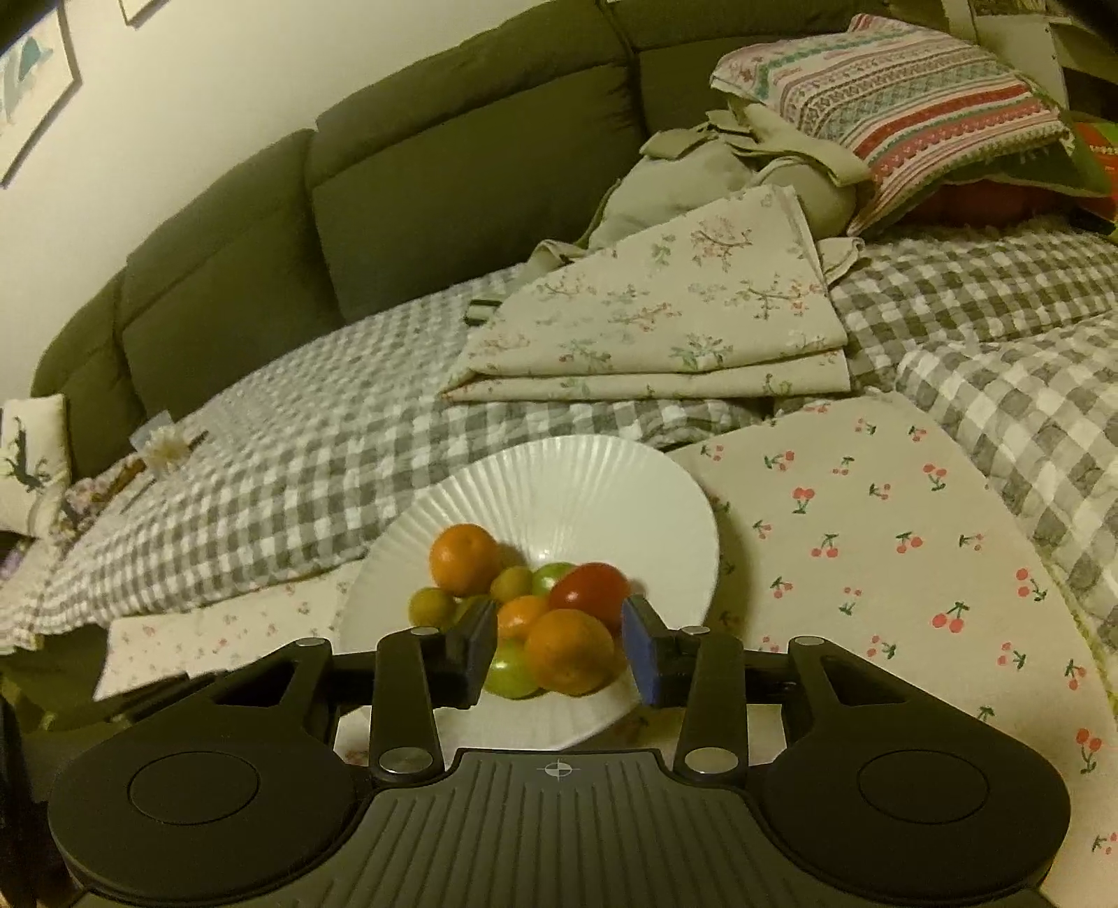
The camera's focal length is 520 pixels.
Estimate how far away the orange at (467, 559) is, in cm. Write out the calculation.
True span ≈ 4.1 cm
Edge pixels: (429, 565), (499, 555)
Span in the image = √((499 - 429)² + (565 - 555)²) = 71 px
Depth = focal length · true span / span in the image = 520 · 4.1 / 71 = 30.0 cm
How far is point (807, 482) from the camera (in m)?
0.268
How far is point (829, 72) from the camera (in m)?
0.349
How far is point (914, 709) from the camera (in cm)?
5.9
